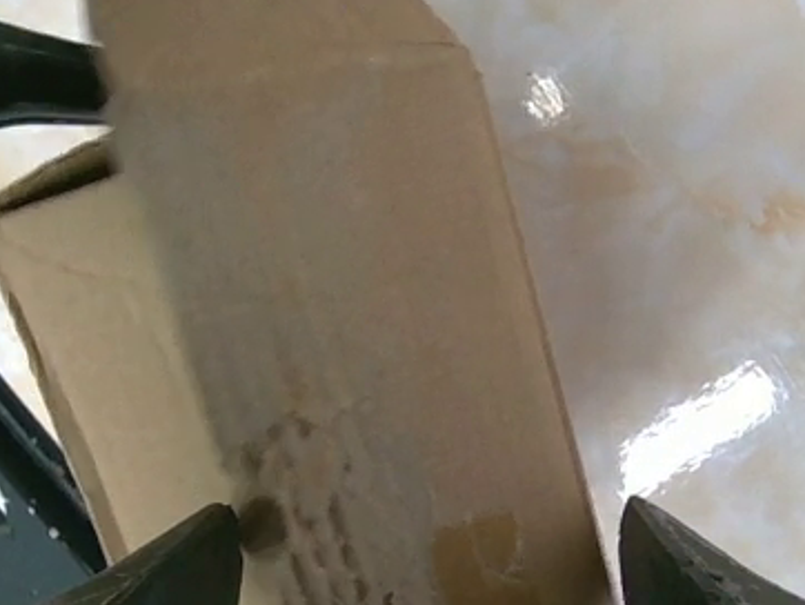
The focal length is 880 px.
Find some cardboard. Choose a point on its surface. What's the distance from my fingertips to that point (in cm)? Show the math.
Where the fingertips would meet: pixel (431, 521), depth ≈ 14.9 cm
Cardboard: pixel (279, 319), depth ≈ 10.8 cm
Ahead = object depth - fingertip depth = 10.8 - 14.9 = -4.1 cm
Right of the fingertips ≈ -1.8 cm
Down from the fingertips ≈ -3.1 cm
Distance = √(ahead² + right² + down²) = √((-4.1)² + (-1.8)² + (-3.1)²) = 5.4 cm
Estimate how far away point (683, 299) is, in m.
0.230
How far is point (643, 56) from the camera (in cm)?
21.6
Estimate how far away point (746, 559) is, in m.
0.246
